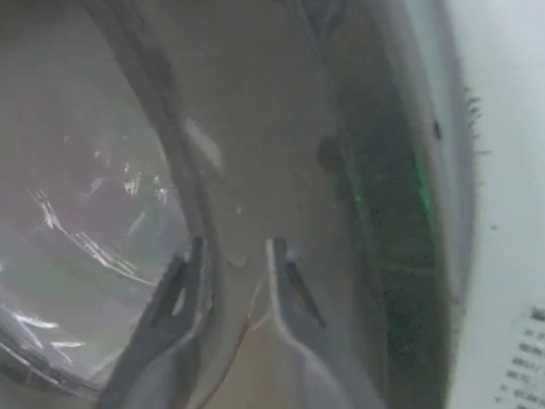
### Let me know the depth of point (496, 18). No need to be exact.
That's 13 cm.

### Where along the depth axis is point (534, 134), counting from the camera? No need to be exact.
It's 13 cm away.

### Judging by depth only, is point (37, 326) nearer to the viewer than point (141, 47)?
No

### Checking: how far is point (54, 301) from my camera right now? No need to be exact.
Close to 33 cm.

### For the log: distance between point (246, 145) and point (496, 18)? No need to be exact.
My estimate is 7 cm.

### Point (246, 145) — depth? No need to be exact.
Close to 11 cm.

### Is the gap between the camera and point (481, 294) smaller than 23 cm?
Yes

